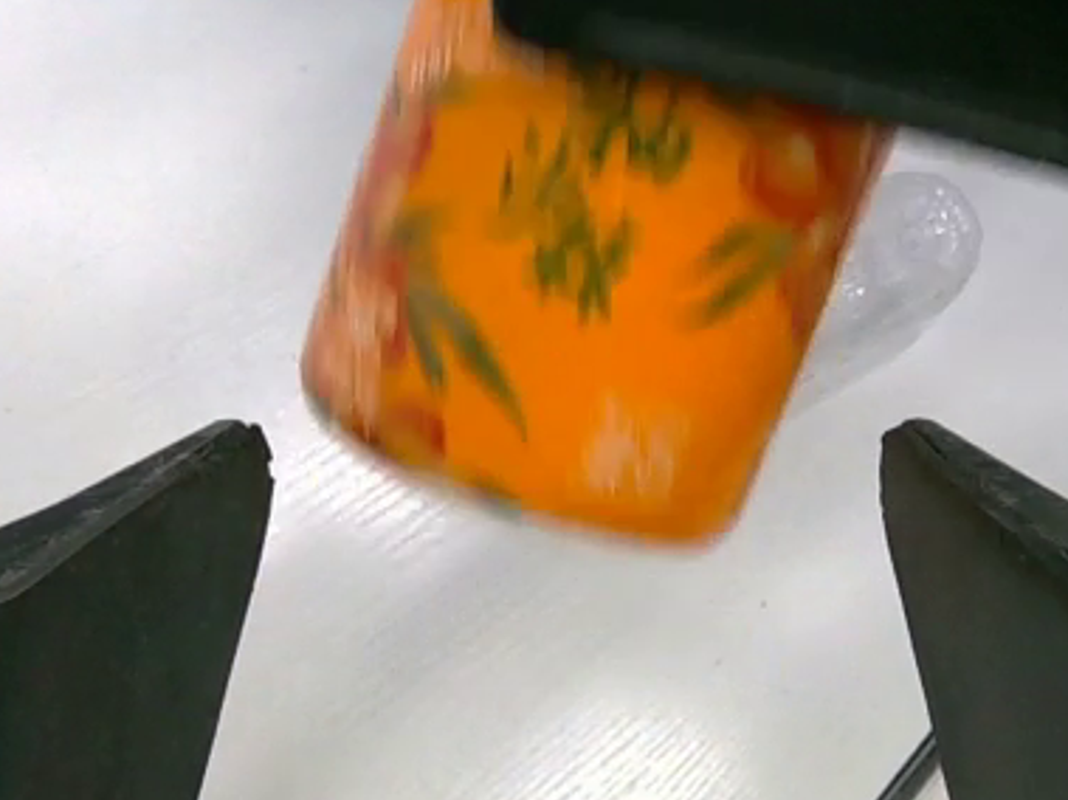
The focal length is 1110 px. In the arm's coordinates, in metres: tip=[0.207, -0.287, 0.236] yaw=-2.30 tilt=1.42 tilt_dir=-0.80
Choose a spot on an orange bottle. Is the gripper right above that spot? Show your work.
Orange bottle: pixel (584, 252)
Going straight down, the gripper lands at: (576, 443)
Gap right in the picture ≈ -0.011 m
Gap up in the picture ≈ 0.008 m
Picture right, in the arm's axes = (cos(yaw), sin(yaw)) = (cos(-2.30), sin(-2.30)) = (-0.666, -0.746)
Picture up, in the arm's axes = (-sin(yaw), cos(yaw)) = (0.746, -0.666)
Move = gap right * picture right + gap up * picture up = -0.011 * (-0.666, -0.746) + 0.008 * (0.746, -0.666) = (0.013, 0.003) m
New position = tip + move = (0.207, -0.287) + (0.013, 0.003) = (0.220, -0.284) m
Distance to move = sqrt(0.013^2 + 0.003^2) = 0.013 m
Lined up (within 0.02 m)? 0.013 < 0.02, so yes
